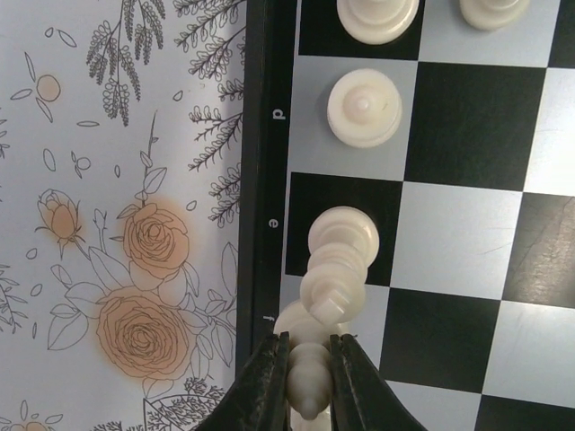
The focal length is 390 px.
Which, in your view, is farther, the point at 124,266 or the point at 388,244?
the point at 124,266

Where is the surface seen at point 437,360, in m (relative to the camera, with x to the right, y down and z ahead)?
(0.046, 0.044, 0.117)

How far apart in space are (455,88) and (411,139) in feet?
0.055

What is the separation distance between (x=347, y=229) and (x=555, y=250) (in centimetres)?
5.8

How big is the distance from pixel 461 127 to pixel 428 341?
63 millimetres

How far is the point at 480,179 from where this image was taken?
10.3cm

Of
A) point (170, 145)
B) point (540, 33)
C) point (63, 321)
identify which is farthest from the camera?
point (63, 321)

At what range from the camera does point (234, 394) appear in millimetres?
64

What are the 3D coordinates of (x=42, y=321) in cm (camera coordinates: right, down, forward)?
(-10.1, 4.4, 16.3)

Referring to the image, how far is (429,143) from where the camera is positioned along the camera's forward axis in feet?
0.340

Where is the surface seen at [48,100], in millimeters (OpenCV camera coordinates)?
(-85, -41, 141)

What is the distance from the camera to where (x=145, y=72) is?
132 millimetres

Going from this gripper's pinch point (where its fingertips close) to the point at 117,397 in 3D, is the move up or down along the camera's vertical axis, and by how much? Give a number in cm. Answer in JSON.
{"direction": "down", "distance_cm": 4.2}

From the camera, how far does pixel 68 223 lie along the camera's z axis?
0.150 meters

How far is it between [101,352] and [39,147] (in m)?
0.084

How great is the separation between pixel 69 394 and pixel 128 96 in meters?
0.129

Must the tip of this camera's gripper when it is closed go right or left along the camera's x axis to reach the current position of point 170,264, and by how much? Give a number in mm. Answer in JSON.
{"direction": "left", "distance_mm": 49}

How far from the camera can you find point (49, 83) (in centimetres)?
13.9

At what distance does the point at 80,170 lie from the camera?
0.144 m

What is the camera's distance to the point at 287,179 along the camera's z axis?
0.113 metres

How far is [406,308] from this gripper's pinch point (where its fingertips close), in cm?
3.7

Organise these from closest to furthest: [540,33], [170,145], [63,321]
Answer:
[540,33], [170,145], [63,321]

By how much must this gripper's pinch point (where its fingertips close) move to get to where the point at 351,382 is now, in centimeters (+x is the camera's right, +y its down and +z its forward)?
(0.6, -0.6, -2.9)

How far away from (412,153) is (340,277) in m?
0.046

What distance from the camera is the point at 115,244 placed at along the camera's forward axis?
14.9 cm

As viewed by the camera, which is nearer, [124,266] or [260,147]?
[260,147]
